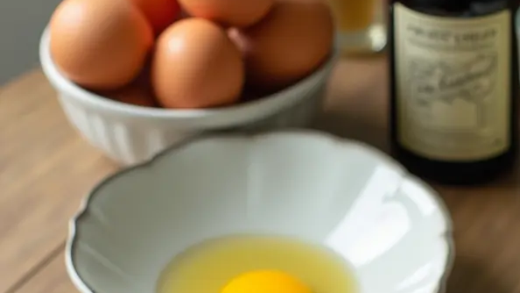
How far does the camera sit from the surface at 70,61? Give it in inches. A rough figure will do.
Roughly 34in from the viewpoint.

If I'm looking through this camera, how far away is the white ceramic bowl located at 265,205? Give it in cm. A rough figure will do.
I'd estimate 88cm.

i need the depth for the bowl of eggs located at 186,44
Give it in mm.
The bowl of eggs located at 186,44 sits about 852mm away.

